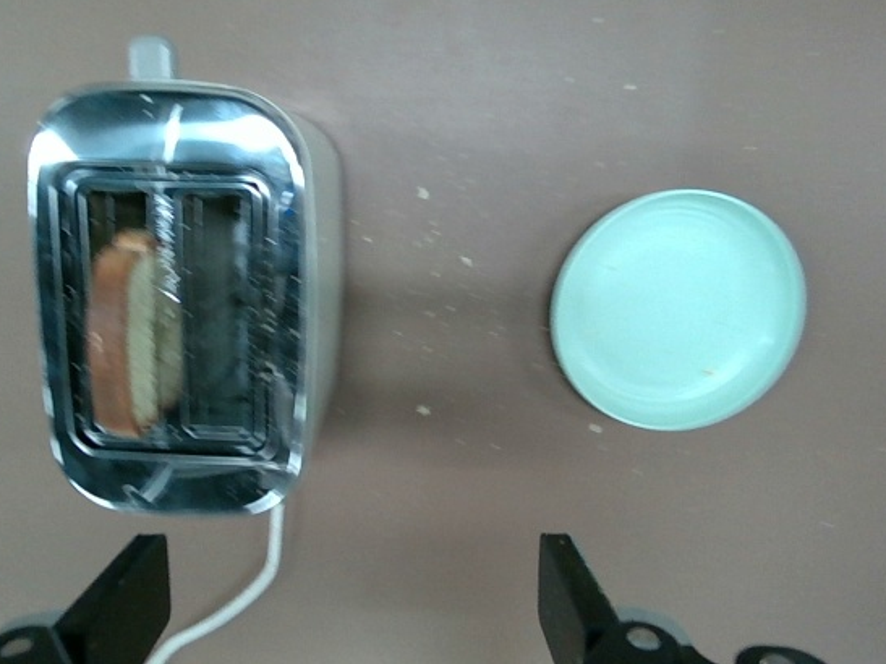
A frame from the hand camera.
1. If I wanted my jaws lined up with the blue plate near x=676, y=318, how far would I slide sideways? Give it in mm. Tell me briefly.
244 mm to the right, roughly.
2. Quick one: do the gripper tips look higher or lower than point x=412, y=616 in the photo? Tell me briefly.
In the photo, the gripper tips appear higher than point x=412, y=616.
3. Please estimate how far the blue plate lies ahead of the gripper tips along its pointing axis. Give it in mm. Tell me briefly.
About 362 mm along the axis.
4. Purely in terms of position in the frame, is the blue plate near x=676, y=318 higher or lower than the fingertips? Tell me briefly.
In the frame, the blue plate near x=676, y=318 appears higher than the fingertips.
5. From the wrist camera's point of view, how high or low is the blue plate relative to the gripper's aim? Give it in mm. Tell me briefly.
23 mm up relative to the gripper axis.
